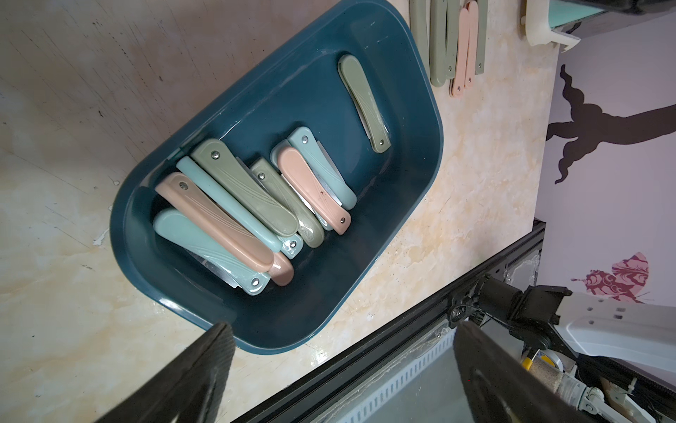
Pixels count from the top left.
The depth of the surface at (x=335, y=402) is 310 millimeters.
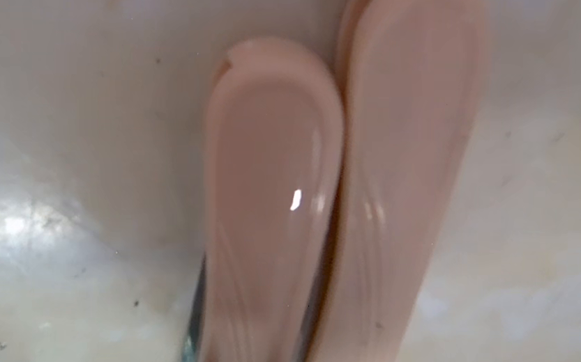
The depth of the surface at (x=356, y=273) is 93 millimeters.
